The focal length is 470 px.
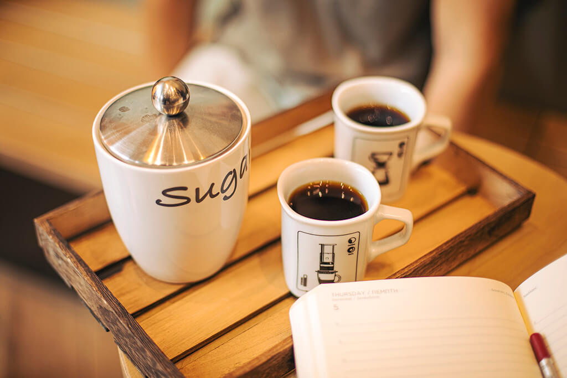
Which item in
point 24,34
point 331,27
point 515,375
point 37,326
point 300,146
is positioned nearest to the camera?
point 515,375

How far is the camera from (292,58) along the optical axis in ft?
3.27

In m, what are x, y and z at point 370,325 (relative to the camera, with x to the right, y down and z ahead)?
(0.07, 0.12, 0.40)

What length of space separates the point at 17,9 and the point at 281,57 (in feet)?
4.84

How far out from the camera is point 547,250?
57 centimetres

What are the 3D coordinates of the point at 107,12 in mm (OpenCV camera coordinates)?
(-706, -707, 1885)

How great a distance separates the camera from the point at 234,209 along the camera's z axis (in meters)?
0.47

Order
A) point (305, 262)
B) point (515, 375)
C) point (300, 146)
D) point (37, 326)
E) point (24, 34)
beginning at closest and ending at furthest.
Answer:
1. point (515, 375)
2. point (305, 262)
3. point (300, 146)
4. point (37, 326)
5. point (24, 34)

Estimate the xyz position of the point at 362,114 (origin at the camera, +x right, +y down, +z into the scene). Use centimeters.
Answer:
(10, -10, 61)

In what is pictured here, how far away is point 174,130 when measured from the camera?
40 cm

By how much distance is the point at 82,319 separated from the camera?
117 centimetres

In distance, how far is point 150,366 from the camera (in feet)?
1.36

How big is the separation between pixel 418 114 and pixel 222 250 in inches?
11.4

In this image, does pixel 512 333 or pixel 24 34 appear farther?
pixel 24 34

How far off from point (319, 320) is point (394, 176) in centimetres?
24

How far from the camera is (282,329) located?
0.46 meters

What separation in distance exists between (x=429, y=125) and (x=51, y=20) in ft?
5.86

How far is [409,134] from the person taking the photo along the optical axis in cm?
54

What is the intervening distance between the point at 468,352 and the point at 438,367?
0.03 metres

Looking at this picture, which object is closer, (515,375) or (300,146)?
(515,375)

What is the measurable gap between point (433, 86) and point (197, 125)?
624 millimetres

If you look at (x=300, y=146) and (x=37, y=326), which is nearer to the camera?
(x=300, y=146)

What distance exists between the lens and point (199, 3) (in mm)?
1229
